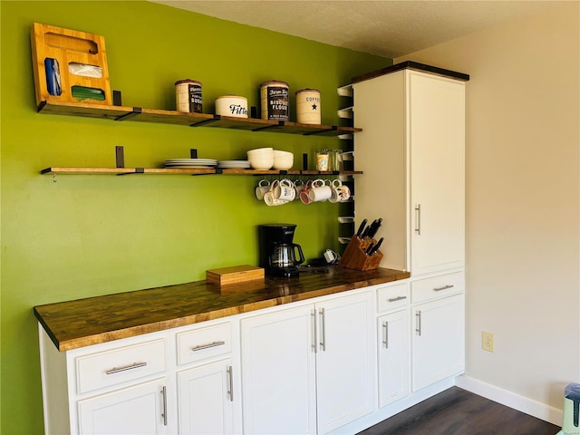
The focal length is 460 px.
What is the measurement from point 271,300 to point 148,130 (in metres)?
1.06

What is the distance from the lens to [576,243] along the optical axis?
245 centimetres

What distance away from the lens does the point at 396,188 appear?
8.90ft

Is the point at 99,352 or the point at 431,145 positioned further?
the point at 431,145

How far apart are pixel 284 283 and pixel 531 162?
1555 mm

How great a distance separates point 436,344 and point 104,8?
260cm

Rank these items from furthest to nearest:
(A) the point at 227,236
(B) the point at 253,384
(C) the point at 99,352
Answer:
(A) the point at 227,236, (B) the point at 253,384, (C) the point at 99,352

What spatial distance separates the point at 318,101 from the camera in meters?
2.70

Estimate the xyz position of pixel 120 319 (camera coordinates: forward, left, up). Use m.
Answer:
(1.82, 0.67, -0.40)

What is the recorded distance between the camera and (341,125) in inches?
123

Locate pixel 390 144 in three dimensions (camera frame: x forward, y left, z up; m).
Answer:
(2.73, -0.59, 0.43)

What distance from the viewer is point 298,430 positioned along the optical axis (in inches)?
88.3

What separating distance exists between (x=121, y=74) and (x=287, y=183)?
1.03 metres

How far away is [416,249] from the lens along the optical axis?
2697mm

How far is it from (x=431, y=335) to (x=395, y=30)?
1866 mm

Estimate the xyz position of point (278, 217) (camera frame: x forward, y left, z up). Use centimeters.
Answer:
(282, 7, 0)

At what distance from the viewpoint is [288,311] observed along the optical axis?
7.14 ft

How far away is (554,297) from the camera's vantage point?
2.56 meters

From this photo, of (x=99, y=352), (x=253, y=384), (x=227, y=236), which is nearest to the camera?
(x=99, y=352)

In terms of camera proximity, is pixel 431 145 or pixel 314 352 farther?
pixel 431 145

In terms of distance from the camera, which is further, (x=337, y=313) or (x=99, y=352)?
(x=337, y=313)

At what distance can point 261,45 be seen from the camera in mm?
2732

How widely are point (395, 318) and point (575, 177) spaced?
1.21m
